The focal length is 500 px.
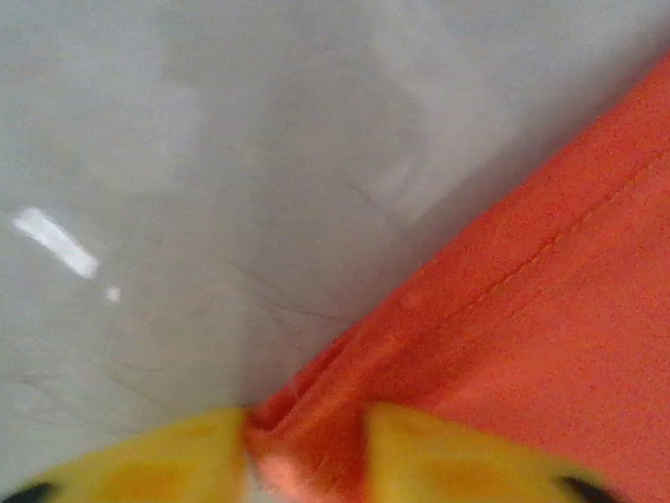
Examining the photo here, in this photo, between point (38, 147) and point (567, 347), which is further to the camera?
point (567, 347)

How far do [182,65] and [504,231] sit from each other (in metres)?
0.06

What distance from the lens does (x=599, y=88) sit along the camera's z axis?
0.08 meters

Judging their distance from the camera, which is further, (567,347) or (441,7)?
(567,347)

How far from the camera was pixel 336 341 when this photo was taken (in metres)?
0.09

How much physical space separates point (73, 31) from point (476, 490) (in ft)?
0.28

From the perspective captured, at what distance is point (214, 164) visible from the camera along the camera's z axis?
7.4 centimetres

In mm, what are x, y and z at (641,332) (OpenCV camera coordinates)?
(54, 14, 93)

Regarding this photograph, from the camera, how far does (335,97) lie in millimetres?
73

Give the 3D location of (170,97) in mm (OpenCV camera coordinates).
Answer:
(-24, -22, 70)

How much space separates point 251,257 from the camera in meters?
0.08

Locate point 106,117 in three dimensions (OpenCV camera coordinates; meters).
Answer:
(-0.033, -0.019, 0.069)

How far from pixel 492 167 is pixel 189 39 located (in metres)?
0.05

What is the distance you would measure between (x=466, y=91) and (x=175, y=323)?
0.06 meters

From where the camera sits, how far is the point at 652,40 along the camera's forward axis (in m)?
0.08

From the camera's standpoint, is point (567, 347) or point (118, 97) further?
point (567, 347)

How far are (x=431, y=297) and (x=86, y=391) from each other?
61mm

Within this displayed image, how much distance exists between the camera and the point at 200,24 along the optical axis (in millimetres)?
67

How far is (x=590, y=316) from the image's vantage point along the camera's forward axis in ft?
0.29

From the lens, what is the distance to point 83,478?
6.4 centimetres

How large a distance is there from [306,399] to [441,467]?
2.4cm
